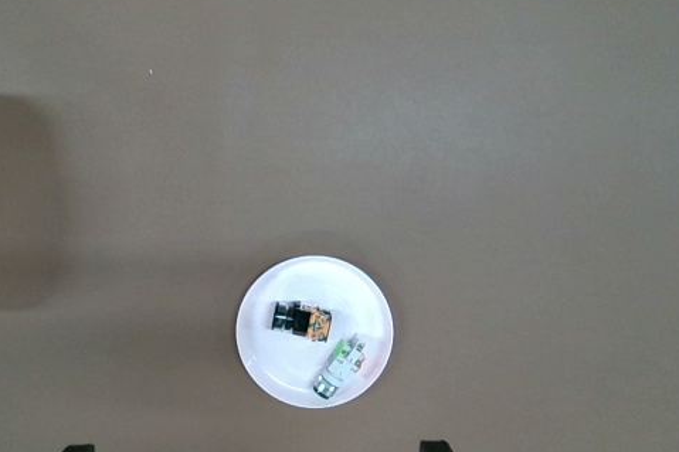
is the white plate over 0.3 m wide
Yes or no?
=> no
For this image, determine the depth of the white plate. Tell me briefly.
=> It's 0.665 m away.
